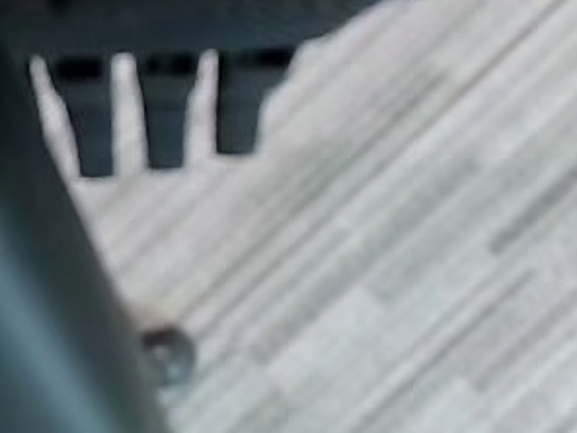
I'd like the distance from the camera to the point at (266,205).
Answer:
approx. 645mm
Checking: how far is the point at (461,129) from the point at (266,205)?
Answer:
approx. 223mm
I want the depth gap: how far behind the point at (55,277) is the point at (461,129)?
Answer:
approx. 608mm
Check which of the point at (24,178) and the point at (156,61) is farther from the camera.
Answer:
the point at (156,61)
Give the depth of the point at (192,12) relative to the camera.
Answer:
approx. 62mm
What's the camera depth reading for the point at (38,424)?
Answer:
approx. 68mm
